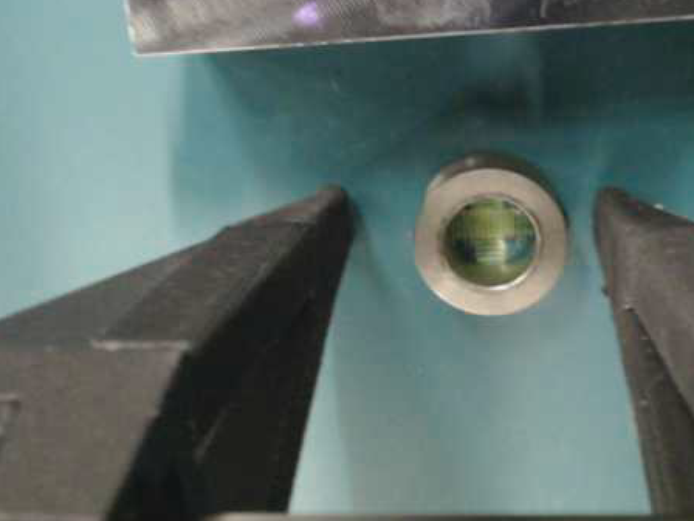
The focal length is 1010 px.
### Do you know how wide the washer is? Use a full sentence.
In reality, the washer is 24 millimeters wide.

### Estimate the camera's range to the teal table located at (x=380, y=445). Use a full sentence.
The range from the camera to the teal table is 183 millimeters.

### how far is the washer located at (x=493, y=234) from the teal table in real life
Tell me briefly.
Straight-line distance, the teal table to the washer: 45 millimeters.

